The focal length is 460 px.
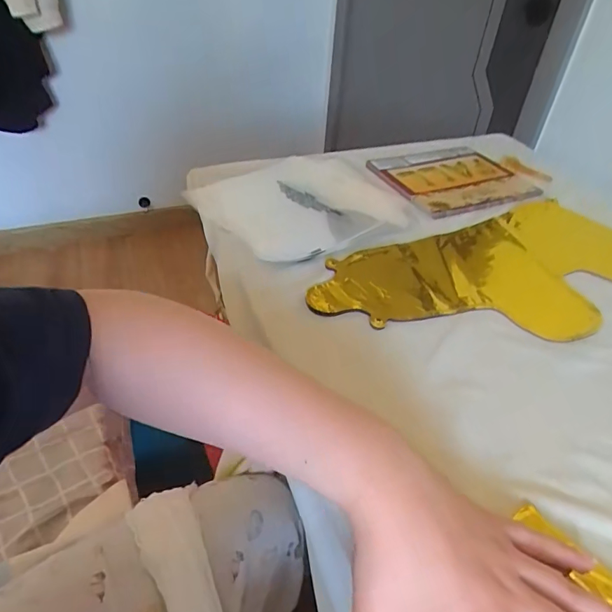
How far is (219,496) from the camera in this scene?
54.4 cm

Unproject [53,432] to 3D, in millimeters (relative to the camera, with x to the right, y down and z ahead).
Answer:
(-379, 190, 687)

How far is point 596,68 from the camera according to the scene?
118.8 cm

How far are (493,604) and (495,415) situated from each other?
14.6 cm

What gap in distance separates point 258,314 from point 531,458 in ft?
0.81

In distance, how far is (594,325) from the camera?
436mm

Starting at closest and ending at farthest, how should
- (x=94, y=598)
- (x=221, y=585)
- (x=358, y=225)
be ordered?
1. (x=94, y=598)
2. (x=221, y=585)
3. (x=358, y=225)

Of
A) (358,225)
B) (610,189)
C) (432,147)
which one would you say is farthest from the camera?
(610,189)

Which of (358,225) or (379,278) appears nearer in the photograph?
(379,278)

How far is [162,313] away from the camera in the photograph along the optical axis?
13.09 inches

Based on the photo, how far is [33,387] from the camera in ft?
0.90

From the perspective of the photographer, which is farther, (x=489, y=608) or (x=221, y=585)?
(x=221, y=585)

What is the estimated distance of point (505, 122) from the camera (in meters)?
1.05

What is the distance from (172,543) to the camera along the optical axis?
1.476 ft

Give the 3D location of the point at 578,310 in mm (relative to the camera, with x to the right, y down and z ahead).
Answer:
(269, 4, 451)

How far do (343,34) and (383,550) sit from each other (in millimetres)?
2003

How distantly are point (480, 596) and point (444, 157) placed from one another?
0.65 m

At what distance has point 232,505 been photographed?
20.98 inches

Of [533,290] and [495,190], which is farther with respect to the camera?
[495,190]

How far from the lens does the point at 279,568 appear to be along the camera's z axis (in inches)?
20.79

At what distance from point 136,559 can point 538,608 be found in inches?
14.40

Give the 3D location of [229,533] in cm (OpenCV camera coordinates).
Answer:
(-8.4, 25.0, 50.2)

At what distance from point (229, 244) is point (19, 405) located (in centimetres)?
30.2
